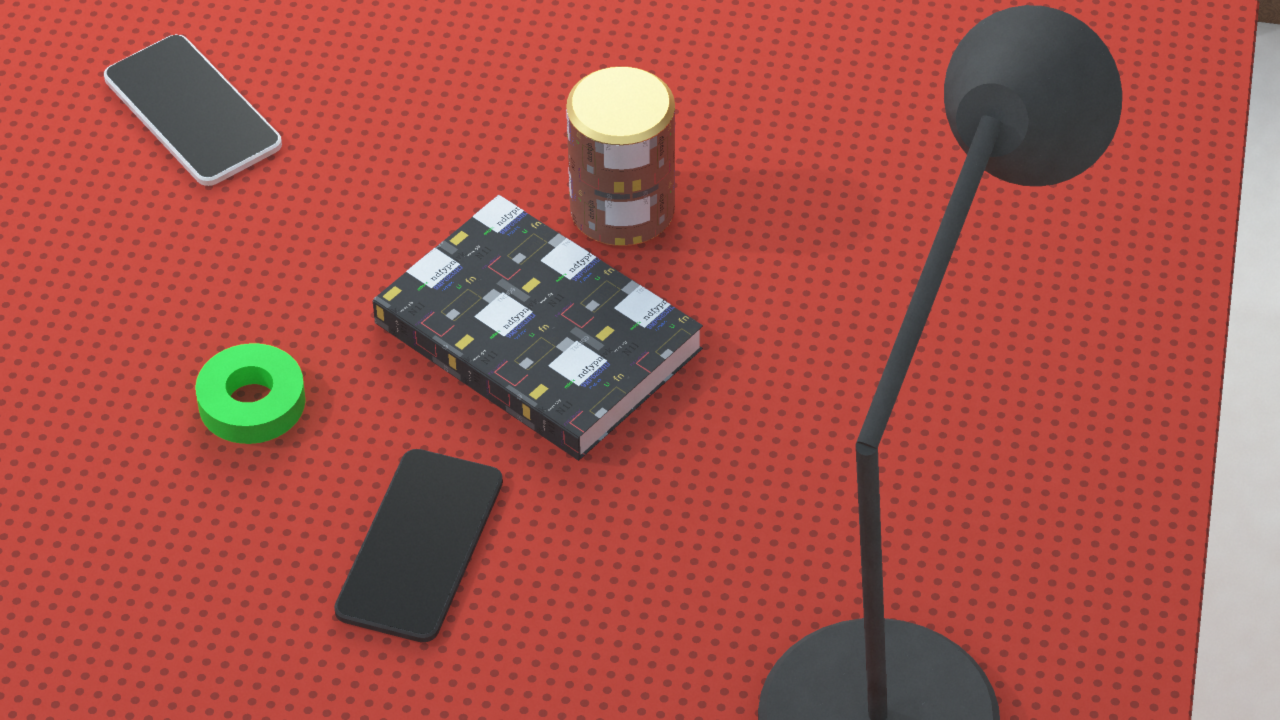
Between the book seen at (538, 326) and the phone seen at (419, 545), what's the distance? Reply in plain English. -> As the crow flies, the book seen at (538, 326) to the phone seen at (419, 545) is 0.2 m.
How far is the roll of tape from where the picture was taken? Reply in plain English. -> In this image, the depth of the roll of tape is roughly 2.2 m.
Camera-to-book range? Reply in plain English. -> The range from the camera to the book is 2.2 m.
With the gripper opened to 0.12 m, will the can fit between the fingers? Answer yes or no. -> yes
